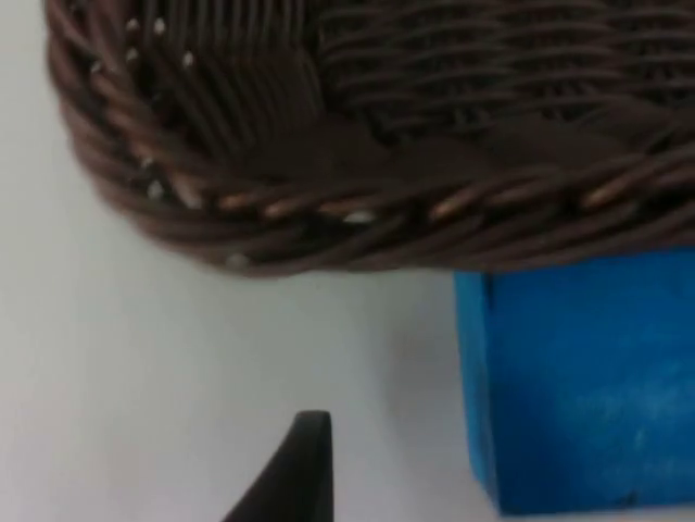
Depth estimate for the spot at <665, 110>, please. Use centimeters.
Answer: 15.1
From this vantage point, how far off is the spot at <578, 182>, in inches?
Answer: 4.0
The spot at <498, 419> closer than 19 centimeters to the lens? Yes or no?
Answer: Yes.
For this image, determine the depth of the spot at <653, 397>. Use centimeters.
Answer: 11.1
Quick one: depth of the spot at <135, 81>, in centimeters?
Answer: 10.9
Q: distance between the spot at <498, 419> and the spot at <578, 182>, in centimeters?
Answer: 4.1
